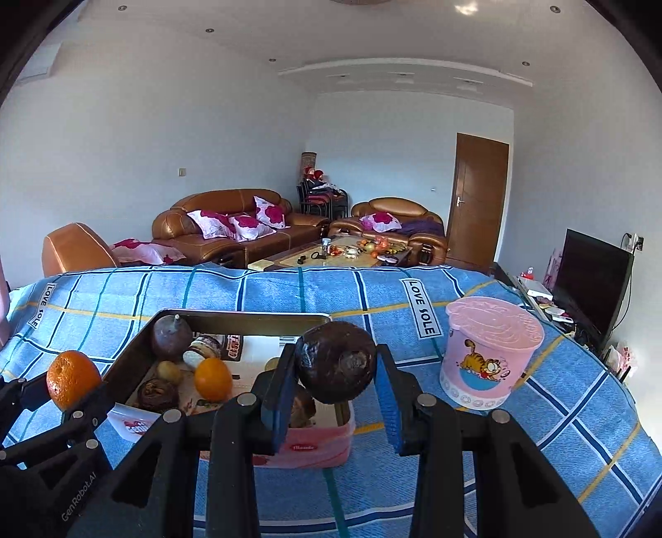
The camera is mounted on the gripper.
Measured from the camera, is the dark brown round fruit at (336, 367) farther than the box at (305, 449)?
nope
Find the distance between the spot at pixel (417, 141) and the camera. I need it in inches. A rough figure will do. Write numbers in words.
one hundred forty inches
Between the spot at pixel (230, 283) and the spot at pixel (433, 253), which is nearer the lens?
the spot at pixel (230, 283)
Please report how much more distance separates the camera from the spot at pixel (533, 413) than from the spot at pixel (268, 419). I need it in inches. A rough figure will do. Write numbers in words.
four inches
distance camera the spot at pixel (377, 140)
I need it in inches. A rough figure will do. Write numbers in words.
one hundred forty-eight inches
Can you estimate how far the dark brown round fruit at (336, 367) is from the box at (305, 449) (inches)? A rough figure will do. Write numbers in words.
three inches
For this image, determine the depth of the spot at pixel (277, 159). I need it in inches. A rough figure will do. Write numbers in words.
one hundred forty-one inches
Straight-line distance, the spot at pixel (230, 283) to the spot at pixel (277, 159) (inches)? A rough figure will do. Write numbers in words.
one hundred fifty-three inches
